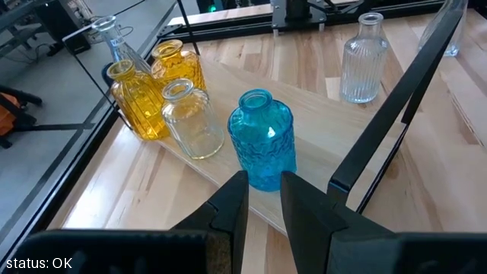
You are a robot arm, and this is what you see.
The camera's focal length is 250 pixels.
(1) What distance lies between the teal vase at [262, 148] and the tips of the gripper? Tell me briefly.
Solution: The distance from the fingertips to the teal vase at [262, 148] is 4.5 inches.
